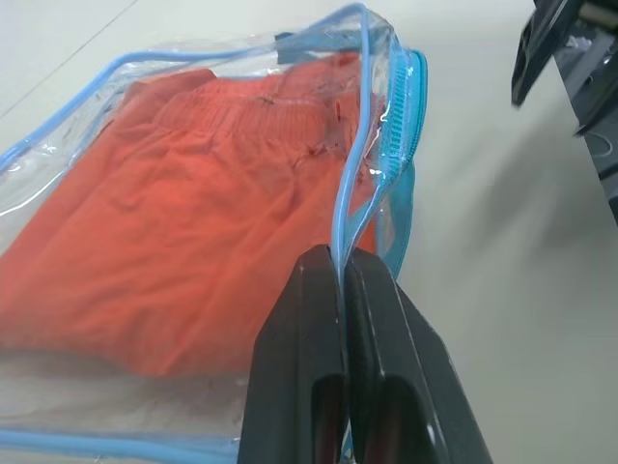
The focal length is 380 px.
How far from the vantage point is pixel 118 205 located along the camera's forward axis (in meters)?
0.20

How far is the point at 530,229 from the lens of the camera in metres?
0.21

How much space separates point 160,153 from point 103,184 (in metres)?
0.03

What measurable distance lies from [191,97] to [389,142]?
16.7cm

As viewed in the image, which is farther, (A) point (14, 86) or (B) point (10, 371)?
(A) point (14, 86)

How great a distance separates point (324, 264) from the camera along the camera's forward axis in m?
0.08

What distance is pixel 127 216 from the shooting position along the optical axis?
192 millimetres

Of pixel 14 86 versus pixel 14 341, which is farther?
pixel 14 86

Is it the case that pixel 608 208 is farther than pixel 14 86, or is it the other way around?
pixel 14 86

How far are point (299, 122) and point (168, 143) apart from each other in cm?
7.6

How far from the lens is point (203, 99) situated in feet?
0.77

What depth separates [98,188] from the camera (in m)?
0.20

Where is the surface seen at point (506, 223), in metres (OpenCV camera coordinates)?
(0.112, -0.005, 0.215)

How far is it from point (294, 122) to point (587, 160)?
0.19 m

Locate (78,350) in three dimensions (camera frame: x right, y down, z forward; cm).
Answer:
(-10.2, 5.2, 16.6)

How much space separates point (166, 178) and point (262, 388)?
16.8 centimetres

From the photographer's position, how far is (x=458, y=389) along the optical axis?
5.8 cm

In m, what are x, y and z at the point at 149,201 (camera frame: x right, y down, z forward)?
(-0.082, -0.016, 0.195)

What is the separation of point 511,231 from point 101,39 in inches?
16.93

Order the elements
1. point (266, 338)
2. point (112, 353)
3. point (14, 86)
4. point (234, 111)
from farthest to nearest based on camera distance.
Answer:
point (14, 86), point (234, 111), point (112, 353), point (266, 338)

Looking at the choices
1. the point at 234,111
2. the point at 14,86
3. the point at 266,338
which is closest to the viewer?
the point at 266,338

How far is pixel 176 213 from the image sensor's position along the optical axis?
19.0 centimetres

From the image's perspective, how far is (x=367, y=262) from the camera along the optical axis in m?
0.08
